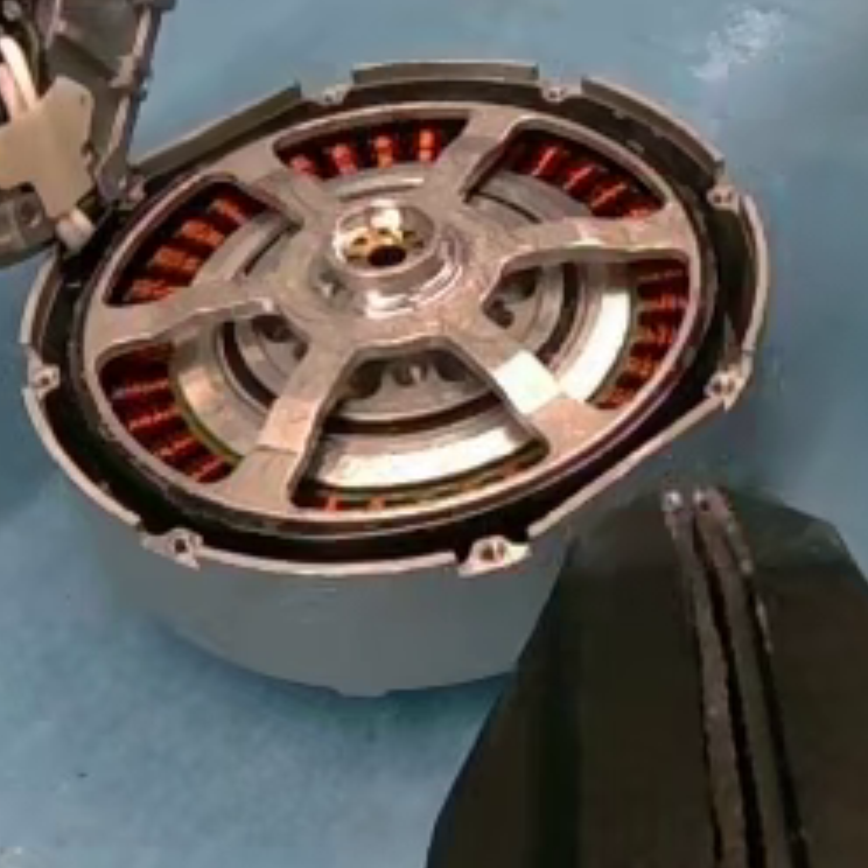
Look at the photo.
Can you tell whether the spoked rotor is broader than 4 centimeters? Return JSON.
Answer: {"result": true}
